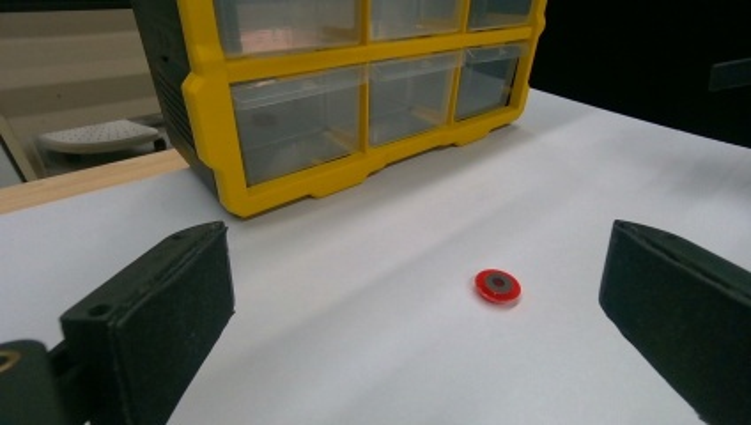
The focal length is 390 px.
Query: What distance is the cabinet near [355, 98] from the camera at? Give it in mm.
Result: 330 mm
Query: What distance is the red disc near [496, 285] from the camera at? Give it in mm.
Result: 251 mm
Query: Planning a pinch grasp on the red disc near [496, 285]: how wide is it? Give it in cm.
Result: 2.9 cm
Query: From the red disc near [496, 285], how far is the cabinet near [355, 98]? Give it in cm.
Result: 19.2 cm
